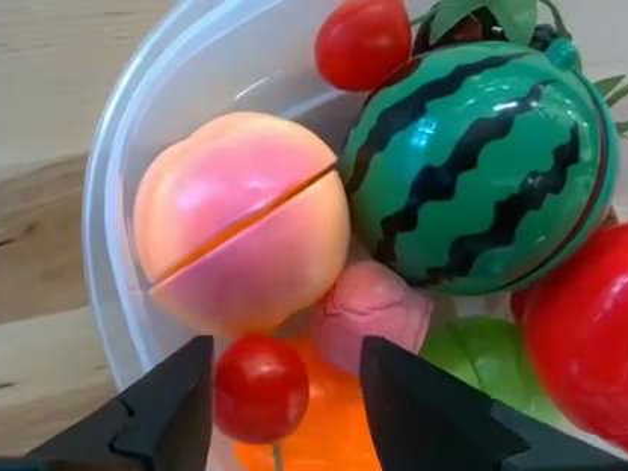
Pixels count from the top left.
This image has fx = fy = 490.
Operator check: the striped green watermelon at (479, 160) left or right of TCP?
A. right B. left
A
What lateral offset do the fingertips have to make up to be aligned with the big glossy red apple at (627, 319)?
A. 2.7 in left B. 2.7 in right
B
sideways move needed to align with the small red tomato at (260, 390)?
0.3 in left
